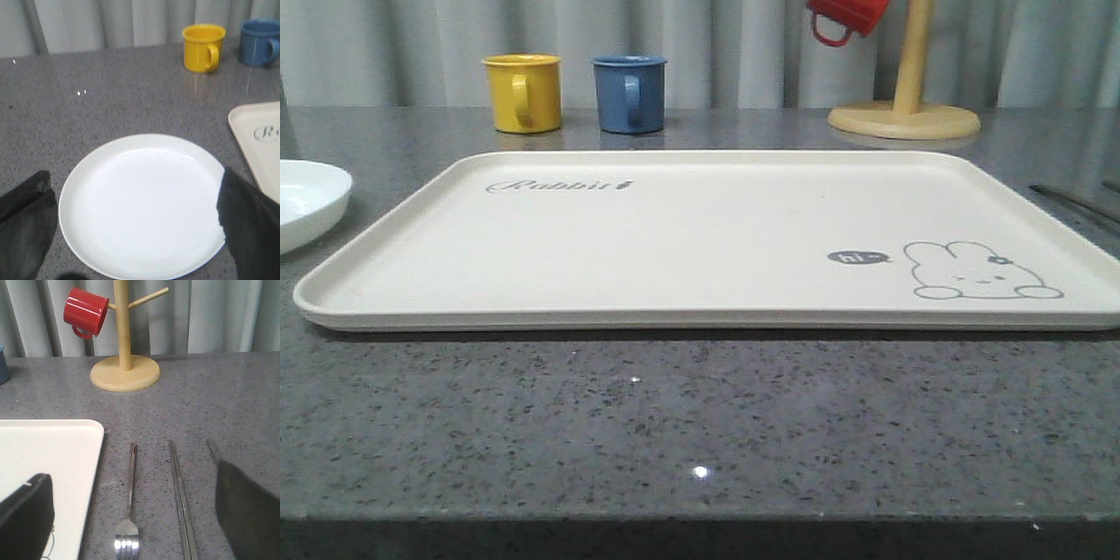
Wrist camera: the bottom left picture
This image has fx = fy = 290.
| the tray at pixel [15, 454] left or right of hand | left |
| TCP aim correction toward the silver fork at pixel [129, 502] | 0.01 metres to the left; 0.15 metres down |
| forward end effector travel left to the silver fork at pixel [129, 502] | 0.18 metres |
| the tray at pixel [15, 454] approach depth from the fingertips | 0.27 metres |
